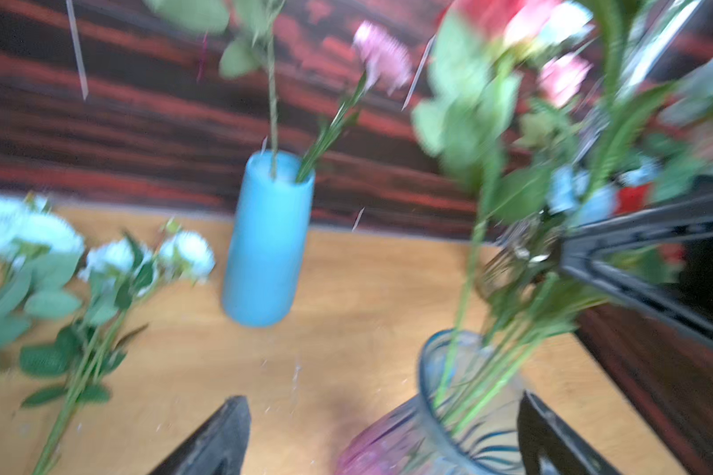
### To bring the blue vase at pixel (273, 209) over to the pink carnation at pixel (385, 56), does the robot need to move it down or up in the image?
up

### Would the blue vase be narrow enough for fingers opened to 40 millimetres? Reply YES or NO.
NO.

### Which way, left or right, should the blue vase be dragged across the image to reach the pink carnation?
right

